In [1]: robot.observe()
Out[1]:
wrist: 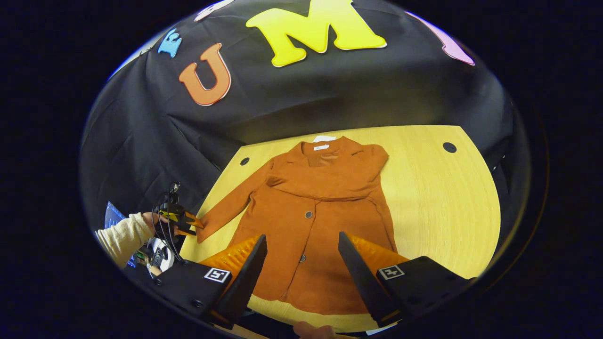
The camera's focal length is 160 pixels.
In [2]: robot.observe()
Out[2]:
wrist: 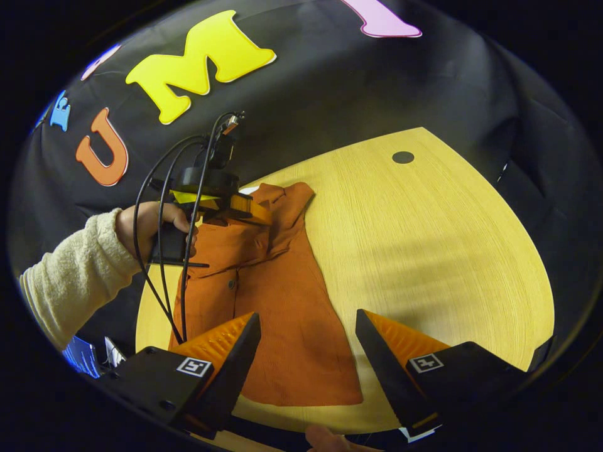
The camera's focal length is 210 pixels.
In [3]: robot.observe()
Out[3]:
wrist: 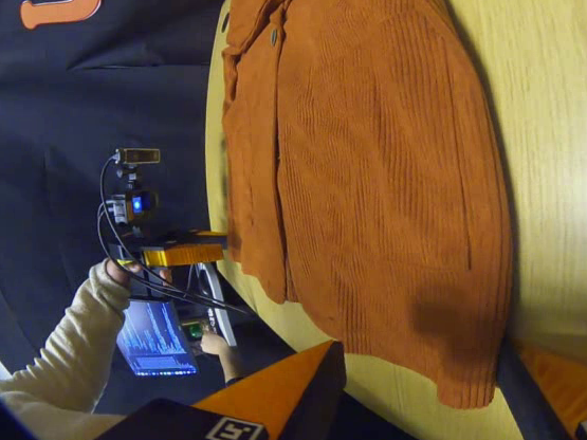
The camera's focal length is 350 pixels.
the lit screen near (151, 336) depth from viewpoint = 128 centimeters
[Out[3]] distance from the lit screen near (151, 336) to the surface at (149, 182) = 69 centimeters
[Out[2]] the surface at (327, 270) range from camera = 33 centimeters
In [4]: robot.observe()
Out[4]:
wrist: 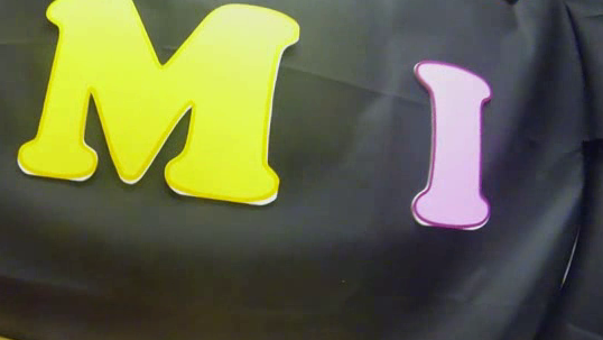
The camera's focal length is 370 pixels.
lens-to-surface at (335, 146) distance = 51 centimeters
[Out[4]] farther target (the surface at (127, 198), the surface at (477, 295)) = the surface at (477, 295)
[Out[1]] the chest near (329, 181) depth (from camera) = 39 centimeters
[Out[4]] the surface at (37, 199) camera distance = 38 centimeters
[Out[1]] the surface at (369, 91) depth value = 38 centimeters
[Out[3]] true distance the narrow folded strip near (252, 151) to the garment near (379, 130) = 23 centimeters
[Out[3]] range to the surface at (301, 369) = 13 centimeters
